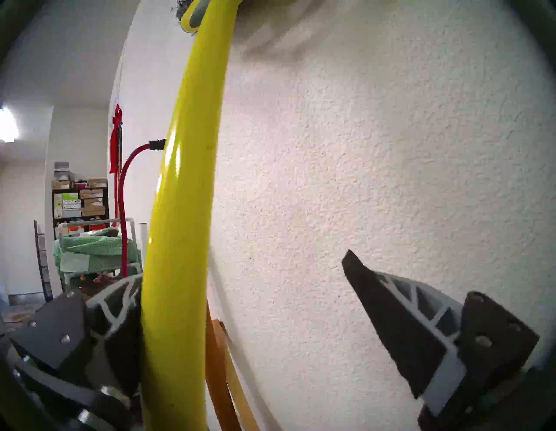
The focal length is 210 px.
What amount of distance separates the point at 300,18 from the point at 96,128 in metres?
3.920

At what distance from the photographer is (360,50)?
167 mm

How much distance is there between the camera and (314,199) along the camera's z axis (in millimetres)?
215

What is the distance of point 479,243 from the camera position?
0.118 m

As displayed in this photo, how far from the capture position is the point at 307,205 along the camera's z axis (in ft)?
0.730

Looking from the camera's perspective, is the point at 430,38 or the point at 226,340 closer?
the point at 430,38

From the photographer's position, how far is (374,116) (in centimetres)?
16.6

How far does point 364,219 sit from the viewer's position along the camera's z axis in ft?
0.584

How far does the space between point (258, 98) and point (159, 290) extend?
266 millimetres

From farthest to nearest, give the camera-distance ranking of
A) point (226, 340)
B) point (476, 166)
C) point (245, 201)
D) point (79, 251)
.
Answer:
point (79, 251), point (226, 340), point (245, 201), point (476, 166)

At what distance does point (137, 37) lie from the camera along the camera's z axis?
3.747ft

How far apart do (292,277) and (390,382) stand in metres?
0.141

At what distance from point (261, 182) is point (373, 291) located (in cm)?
21.1

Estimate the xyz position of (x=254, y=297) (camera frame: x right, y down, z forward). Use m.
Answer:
(-0.030, 0.124, 0.300)

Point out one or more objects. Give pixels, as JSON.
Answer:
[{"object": "pole", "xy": [181, 210]}]

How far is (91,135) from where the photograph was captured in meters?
2.723

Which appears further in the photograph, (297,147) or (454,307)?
(297,147)

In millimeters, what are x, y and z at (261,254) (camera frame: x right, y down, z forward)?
(-18, 58, 281)
